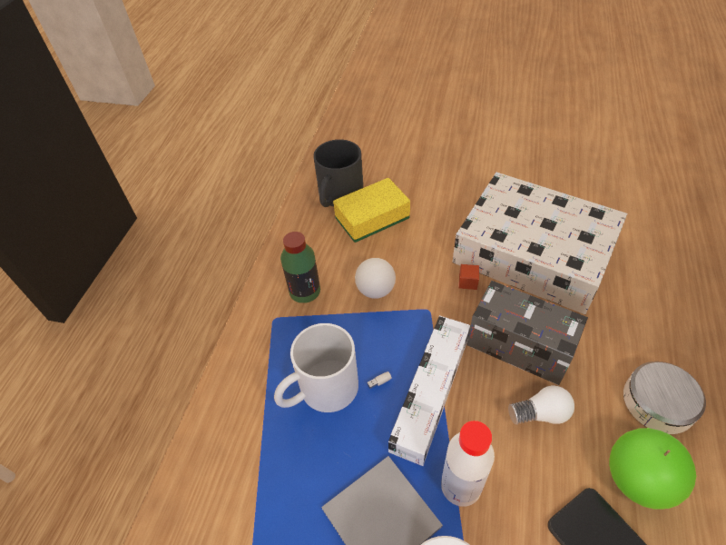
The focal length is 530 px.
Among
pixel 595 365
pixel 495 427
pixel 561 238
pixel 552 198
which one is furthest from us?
pixel 552 198

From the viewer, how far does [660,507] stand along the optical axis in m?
0.554

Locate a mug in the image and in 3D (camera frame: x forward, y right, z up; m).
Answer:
(321, 360), at (0.720, -0.056, -0.119)

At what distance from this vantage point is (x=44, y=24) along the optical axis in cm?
229.2

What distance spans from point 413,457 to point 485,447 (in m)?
0.148

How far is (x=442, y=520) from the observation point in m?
0.592

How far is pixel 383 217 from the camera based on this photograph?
0.858 meters

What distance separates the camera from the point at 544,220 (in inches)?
31.03

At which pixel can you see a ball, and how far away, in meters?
(375,278), 0.749 meters

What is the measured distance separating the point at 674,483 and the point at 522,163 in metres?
0.603

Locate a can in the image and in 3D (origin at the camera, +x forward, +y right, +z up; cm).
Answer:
(664, 397), at (63.5, 36.3, -15.0)

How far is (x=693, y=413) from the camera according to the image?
62.0 cm

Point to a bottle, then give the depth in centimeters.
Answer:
(299, 268), 73.2 centimeters

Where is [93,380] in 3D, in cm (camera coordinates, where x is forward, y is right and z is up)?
(159.4, -81.2, -32.4)

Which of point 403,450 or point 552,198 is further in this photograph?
point 552,198

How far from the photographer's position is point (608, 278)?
31.34 inches

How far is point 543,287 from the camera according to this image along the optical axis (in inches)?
29.99

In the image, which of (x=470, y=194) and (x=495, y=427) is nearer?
(x=495, y=427)

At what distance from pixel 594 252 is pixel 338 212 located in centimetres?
39.4

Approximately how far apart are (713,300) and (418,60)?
796 millimetres

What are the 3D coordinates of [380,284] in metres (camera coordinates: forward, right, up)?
(0.752, 0.025, -0.017)
